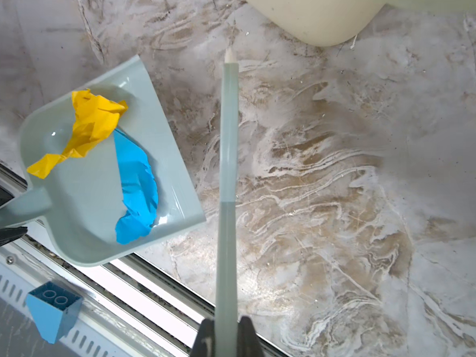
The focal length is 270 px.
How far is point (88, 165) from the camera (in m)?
0.229
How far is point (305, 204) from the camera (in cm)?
29.1
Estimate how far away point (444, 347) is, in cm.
27.7
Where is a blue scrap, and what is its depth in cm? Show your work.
Position in the image: (136, 177)
Edge pixels: (135, 144), (137, 238)
Apparent span = sqrt((137 - 135)^2 + (238 - 144)^2) = 94 px
Real span: about 7.0 cm
Distance = focal length * real span / apparent span = 270 * 7.0 / 94 = 20.1 cm
